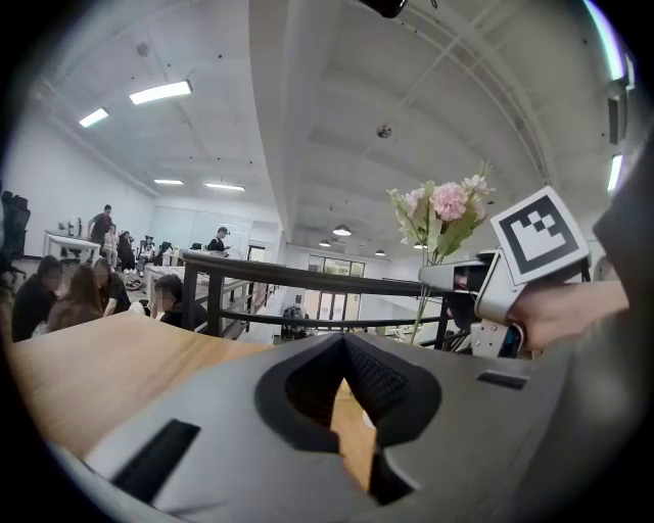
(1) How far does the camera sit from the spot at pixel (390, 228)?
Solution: 20.8 feet
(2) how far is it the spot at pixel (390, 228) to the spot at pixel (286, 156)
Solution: 18.2 feet
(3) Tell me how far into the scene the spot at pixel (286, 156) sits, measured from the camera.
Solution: 5.5 feet
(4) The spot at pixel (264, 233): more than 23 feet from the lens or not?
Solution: no
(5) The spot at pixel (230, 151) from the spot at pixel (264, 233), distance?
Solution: 8.8 feet
